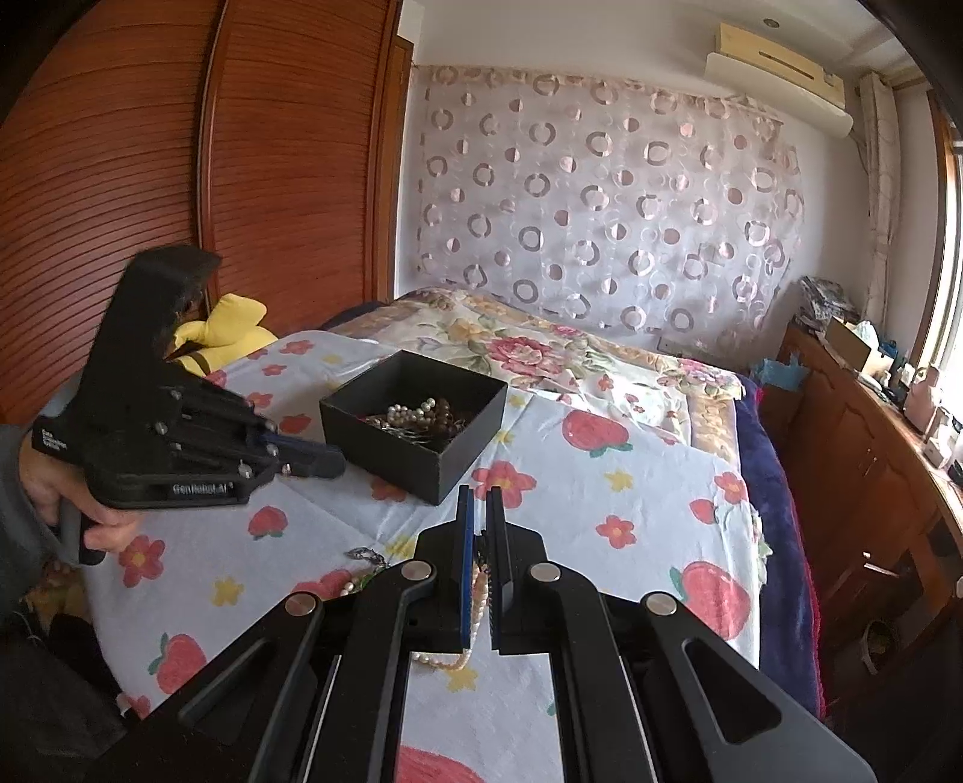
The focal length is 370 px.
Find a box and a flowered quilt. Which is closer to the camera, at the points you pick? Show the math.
Box: at (406, 379), depth ~ 40.0 cm
Flowered quilt: at (637, 509), depth ~ 30.4 cm
Comparison: 30.4 < 40.0
Closer: flowered quilt
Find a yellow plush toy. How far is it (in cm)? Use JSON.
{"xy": [229, 335], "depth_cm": 66.5}
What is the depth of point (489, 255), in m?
2.095
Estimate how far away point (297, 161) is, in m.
0.831
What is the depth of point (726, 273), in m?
1.568
